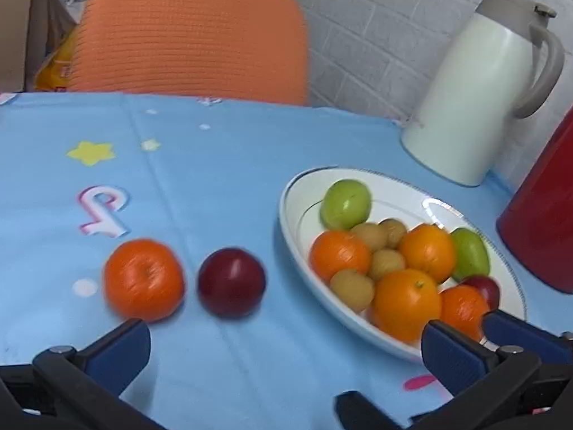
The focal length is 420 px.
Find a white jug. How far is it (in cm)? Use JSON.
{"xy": [480, 87], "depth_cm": 43.5}
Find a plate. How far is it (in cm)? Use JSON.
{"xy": [395, 198], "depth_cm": 36.3}
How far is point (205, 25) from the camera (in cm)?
50.6
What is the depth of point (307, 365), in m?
0.217
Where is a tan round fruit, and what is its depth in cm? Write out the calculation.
Pixel: (352, 287)
Opposite edges: (336, 273), (371, 302)
Apparent size = √((371 − 336)² + (302 − 273)²) = 45 px
True size ≈ 2.6 cm
Distance from the camera = focal length × true size / apparent size = 420 × 2.6 / 45 = 24.3 cm
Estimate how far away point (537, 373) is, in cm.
8.0
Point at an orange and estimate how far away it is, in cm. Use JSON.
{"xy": [142, 275], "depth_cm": 18.8}
